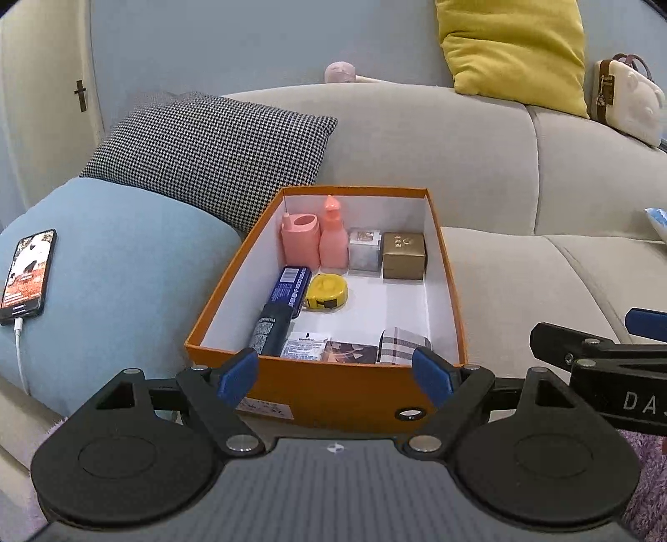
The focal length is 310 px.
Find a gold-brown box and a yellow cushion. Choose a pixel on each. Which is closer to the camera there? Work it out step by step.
Gold-brown box: pixel (404, 251), depth ≈ 41.7 cm
Yellow cushion: pixel (505, 49), depth ≈ 49.3 cm
Compare the depths: 41.7 < 49.3
Answer: gold-brown box
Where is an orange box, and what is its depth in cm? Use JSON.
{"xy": [309, 394], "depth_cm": 25.8}
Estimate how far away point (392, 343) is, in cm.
32.4
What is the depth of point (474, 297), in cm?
46.2
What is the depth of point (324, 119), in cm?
52.0
